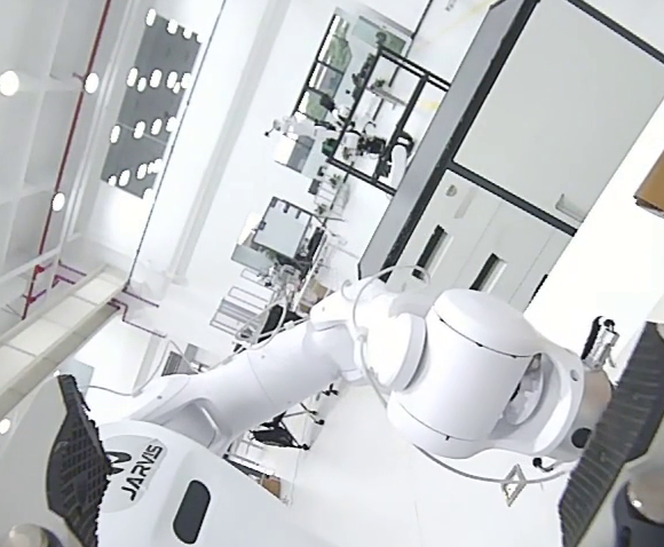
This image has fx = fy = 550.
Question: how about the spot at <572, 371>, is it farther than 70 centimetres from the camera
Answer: no

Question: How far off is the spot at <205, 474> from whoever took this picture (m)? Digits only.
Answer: 0.474

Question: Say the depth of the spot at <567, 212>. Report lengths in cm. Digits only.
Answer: 111.0

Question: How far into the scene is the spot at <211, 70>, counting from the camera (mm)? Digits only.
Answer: 5966

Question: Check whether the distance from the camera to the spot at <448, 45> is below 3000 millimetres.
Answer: no

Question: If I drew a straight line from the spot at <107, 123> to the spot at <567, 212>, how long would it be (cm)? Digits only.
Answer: 577.4

